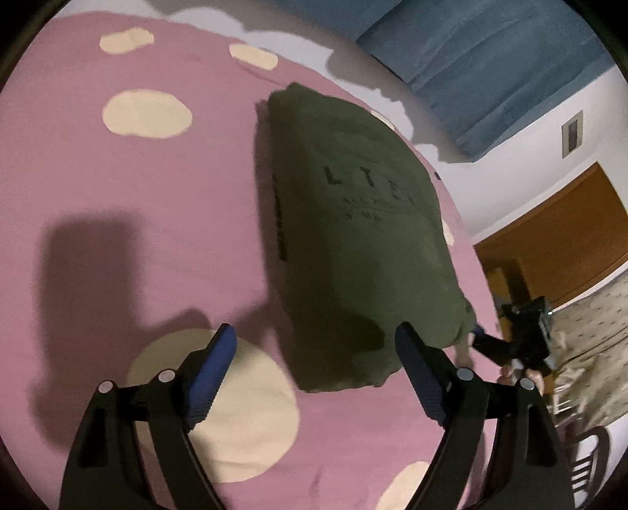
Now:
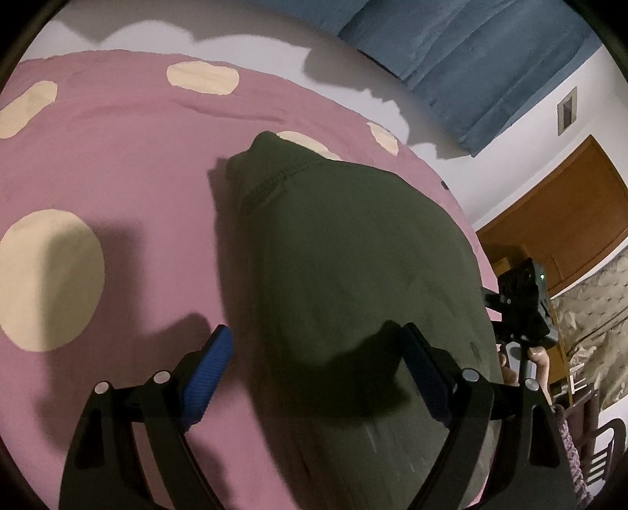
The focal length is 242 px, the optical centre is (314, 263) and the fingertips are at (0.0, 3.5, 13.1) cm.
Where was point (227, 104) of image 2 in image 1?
[270, 74]
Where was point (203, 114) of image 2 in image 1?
[254, 77]
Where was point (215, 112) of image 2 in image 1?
[262, 77]
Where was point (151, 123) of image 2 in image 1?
[221, 72]
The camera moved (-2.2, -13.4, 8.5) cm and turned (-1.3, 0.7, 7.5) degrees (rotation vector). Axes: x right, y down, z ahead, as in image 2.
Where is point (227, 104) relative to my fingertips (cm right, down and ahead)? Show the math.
Match in image 1: (270, 74)
Lens distortion: too large to triangulate
Depth by eye ≈ 23.0 cm
Right of the camera ≈ -10.4 cm
Down from the camera ≈ -19.0 cm
Offset = (right, down, depth) − fingertips = (-10.4, -19.0, 23.0) − (0.0, 3.5, 13.1) = (-10.4, -22.5, 9.9) cm
Is that point where the fingertips would close? no
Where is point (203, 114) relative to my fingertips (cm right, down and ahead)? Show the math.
Match in image 1: (254, 77)
Lens distortion: too large to triangulate
Depth by eye ≈ 20.2 cm
Right of the camera ≈ -11.8 cm
Down from the camera ≈ -15.8 cm
Offset = (right, down, depth) − fingertips = (-11.8, -15.8, 20.2) − (0.0, 3.5, 13.1) = (-11.8, -19.3, 7.1) cm
Is that point where the fingertips would close? no
